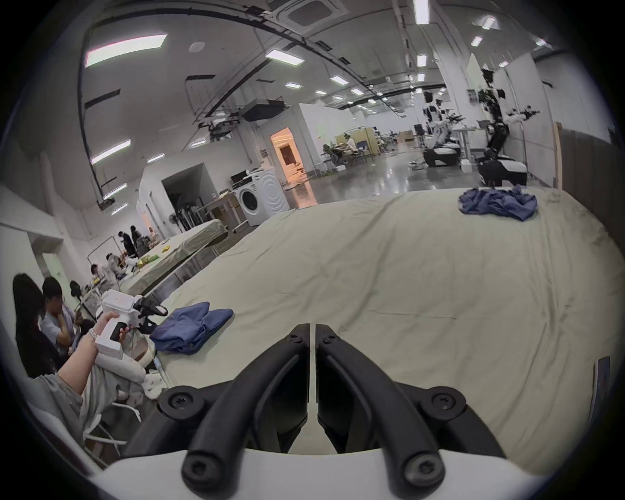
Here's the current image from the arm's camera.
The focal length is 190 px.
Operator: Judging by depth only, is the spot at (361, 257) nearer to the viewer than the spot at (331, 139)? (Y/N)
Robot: Y.
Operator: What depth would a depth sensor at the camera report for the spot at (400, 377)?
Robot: Around 0.20 m.
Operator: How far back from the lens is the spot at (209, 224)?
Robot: Around 1.59 m.
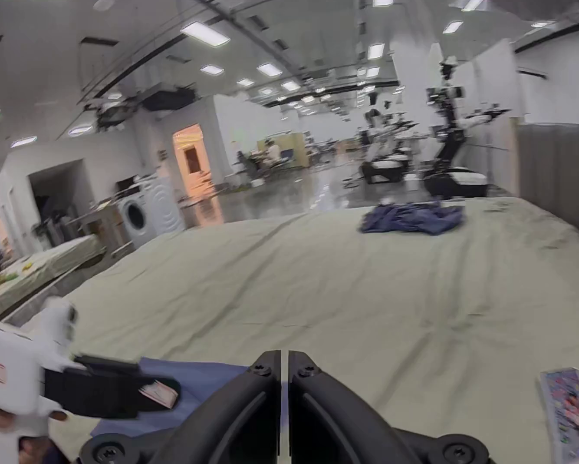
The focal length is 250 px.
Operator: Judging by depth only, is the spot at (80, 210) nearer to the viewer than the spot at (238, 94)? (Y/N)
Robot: Y.
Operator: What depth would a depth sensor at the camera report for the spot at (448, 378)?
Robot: Around 0.23 m.
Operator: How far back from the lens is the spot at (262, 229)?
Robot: Around 1.01 m.
